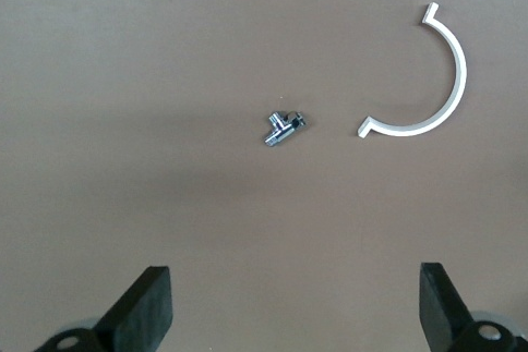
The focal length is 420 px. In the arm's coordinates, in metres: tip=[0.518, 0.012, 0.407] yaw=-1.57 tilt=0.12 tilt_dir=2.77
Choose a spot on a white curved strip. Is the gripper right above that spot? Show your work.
White curved strip: pixel (370, 123)
Where the gripper would land: (329, 99)
Error right in the picture ≈ 0.053 m
Error up in the picture ≈ -0.030 m
Picture right, in the arm's axes = (cos(yaw), sin(yaw)) = (cos(-1.57), sin(-1.57)) = (0.001, -1.000)
Picture up, in the arm's axes = (-sin(yaw), cos(yaw)) = (1.000, 0.001)
Move = error right * picture right + error up * picture up = 0.053 * (0.001, -1.000) + (-0.030) * (1.000, 0.001) = (-0.030, -0.053) m
Target = tip + move = (0.518, 0.012) + (-0.030, -0.053) = (0.488, -0.041) m
Length of the move = sqrt((-0.030)^2 + (-0.053)^2) = 0.061 m
Lined up (within 0.02 m)? 0.061 >= 0.02, so no
